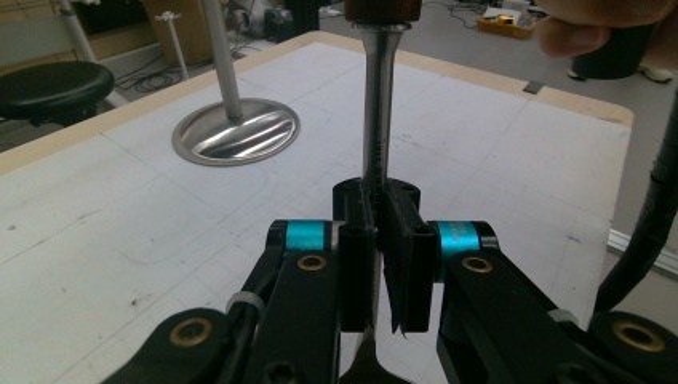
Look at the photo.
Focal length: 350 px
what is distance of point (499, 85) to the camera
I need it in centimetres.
51.3
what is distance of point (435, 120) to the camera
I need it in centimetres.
42.6
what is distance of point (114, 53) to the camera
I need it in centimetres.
215.3
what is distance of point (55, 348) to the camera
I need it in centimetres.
22.0
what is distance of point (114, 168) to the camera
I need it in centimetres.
35.8
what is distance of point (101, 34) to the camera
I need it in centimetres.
205.8
